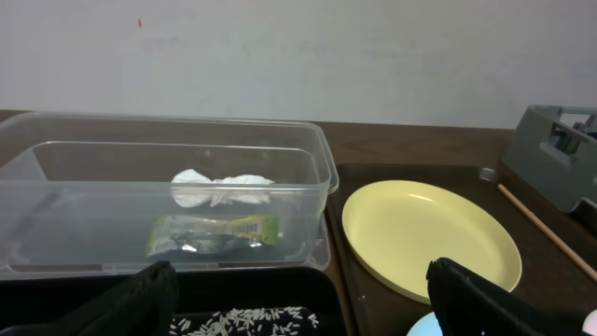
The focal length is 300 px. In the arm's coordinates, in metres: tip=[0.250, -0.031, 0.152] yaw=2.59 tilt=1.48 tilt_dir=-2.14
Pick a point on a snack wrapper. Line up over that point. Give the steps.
Snack wrapper: pixel (215, 232)
Where the gripper would land: below the picture
Gap right in the picture ≈ -0.067 m
Gap up in the picture ≈ 0.147 m
Picture right, in the arm's axes = (cos(yaw), sin(yaw)) = (cos(2.59), sin(2.59)) = (-0.852, 0.524)
Picture up, in the arm's axes = (-sin(yaw), cos(yaw)) = (-0.524, -0.852)
Move = gap right × picture right + gap up × picture up = -0.067 × (-0.852, 0.524) + 0.147 × (-0.524, -0.852) = (-0.020, -0.160) m
New position = tip + move = (0.250, -0.031) + (-0.020, -0.160) = (0.230, -0.191) m
Distance to move = √((-0.020)² + (-0.160)²) = 0.161 m
Lined up before the move (within 0.02 m)? 0.161 ≥ 0.02, so no
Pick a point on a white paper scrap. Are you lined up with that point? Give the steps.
White paper scrap: pixel (219, 189)
Where the gripper would land: below the picture
Gap right in the picture ≈ -0.059 m
Gap up in the picture ≈ 0.138 m
Picture right, in the arm's axes = (cos(yaw), sin(yaw)) = (cos(2.59), sin(2.59)) = (-0.852, 0.524)
Picture up, in the arm's axes = (-sin(yaw), cos(yaw)) = (-0.524, -0.852)
Move = gap right × picture right + gap up × picture up = -0.059 × (-0.852, 0.524) + 0.138 × (-0.524, -0.852) = (-0.022, -0.148) m
New position = tip + move = (0.250, -0.031) + (-0.022, -0.148) = (0.228, -0.179) m
Distance to move = √((-0.022)² + (-0.148)²) = 0.150 m
Lined up (within 0.02 m)? 0.150 ≥ 0.02, so no
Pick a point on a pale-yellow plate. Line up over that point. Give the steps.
Pale-yellow plate: pixel (429, 232)
Where the gripper would land: below the picture
Gap right in the picture ≈ 0.166 m
Gap up in the picture ≈ 0.197 m
Picture right, in the arm's axes = (cos(yaw), sin(yaw)) = (cos(2.59), sin(2.59)) = (-0.852, 0.524)
Picture up, in the arm's axes = (-sin(yaw), cos(yaw)) = (-0.524, -0.852)
Move = gap right × picture right + gap up × picture up = 0.166 × (-0.852, 0.524) + 0.197 × (-0.524, -0.852) = (-0.245, -0.081) m
New position = tip + move = (0.250, -0.031) + (-0.245, -0.081) = (0.005, -0.112) m
Distance to move = √((-0.245)² + (-0.081)²) = 0.258 m
Lined up before the move (within 0.02 m)? 0.258 ≥ 0.02, so no
